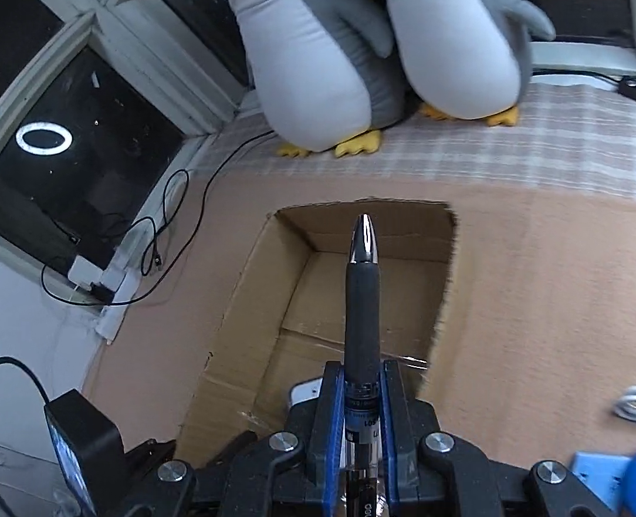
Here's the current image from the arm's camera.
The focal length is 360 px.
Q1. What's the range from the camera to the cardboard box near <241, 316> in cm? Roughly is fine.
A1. The depth is 29 centimetres.

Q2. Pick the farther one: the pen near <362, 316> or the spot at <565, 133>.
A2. the spot at <565, 133>

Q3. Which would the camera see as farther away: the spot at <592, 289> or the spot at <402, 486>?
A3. I'd go with the spot at <592, 289>.

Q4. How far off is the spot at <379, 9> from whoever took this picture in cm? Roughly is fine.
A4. The spot at <379, 9> sits about 29 centimetres away.

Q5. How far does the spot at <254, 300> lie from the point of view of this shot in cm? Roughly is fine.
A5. Estimated at 30 centimetres.

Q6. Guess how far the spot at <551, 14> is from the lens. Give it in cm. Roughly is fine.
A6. The spot at <551, 14> sits about 26 centimetres away.

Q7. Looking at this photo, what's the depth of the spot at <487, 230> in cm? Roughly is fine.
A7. 26 centimetres from the camera.

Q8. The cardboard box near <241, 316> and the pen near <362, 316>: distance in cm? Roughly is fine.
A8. Close to 20 centimetres.

